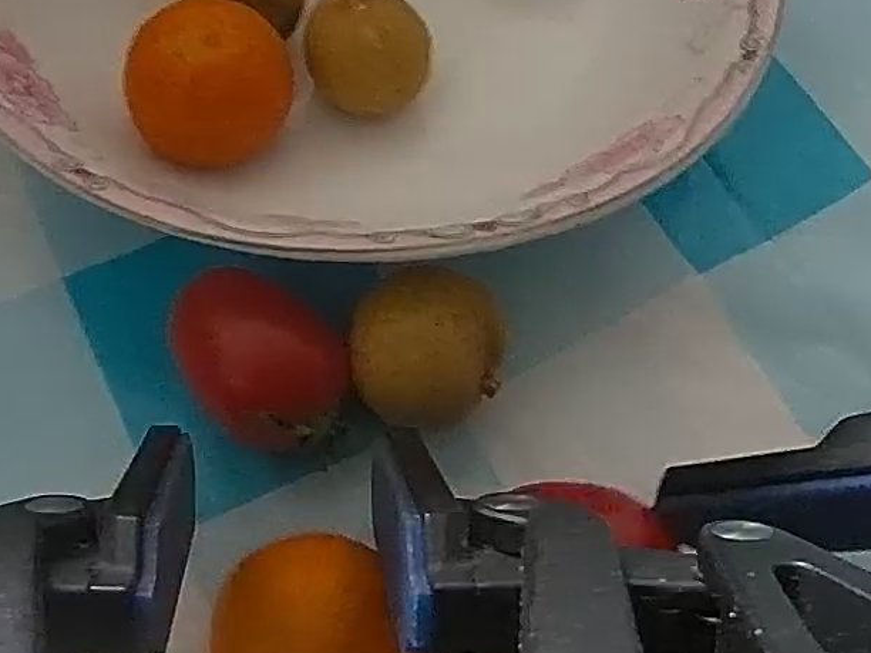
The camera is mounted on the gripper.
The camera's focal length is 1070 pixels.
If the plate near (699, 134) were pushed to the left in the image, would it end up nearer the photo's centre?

yes

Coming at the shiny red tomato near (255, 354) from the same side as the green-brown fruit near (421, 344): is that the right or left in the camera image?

right

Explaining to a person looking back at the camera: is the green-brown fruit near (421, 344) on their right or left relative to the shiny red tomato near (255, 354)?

left

